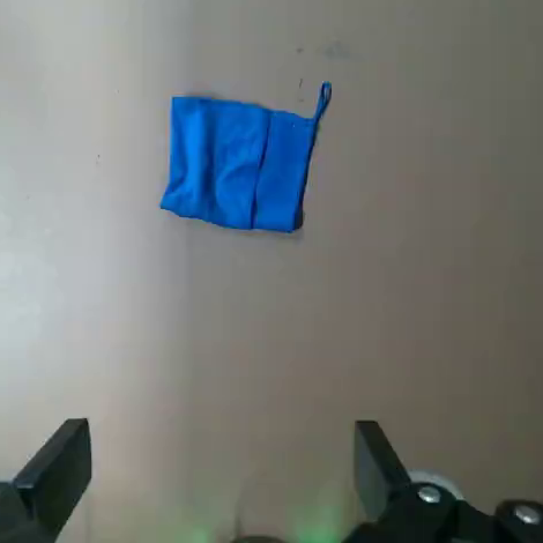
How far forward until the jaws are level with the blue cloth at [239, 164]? 0.412 m.
